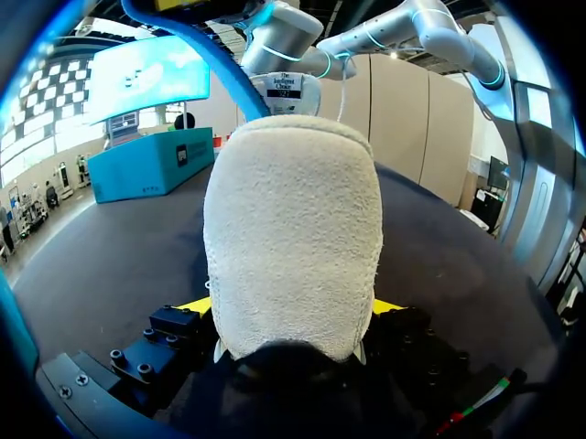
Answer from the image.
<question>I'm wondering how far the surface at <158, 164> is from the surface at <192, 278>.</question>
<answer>0.312 m.</answer>
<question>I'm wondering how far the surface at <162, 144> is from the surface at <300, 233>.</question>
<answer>0.426 m.</answer>
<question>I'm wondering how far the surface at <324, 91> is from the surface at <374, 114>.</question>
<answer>0.631 m.</answer>
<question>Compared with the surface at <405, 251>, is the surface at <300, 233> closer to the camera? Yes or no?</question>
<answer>Yes.</answer>
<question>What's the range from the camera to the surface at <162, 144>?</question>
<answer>0.324 m.</answer>
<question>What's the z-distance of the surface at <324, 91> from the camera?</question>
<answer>1.769 m.</answer>
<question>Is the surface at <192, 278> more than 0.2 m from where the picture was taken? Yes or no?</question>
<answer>No.</answer>
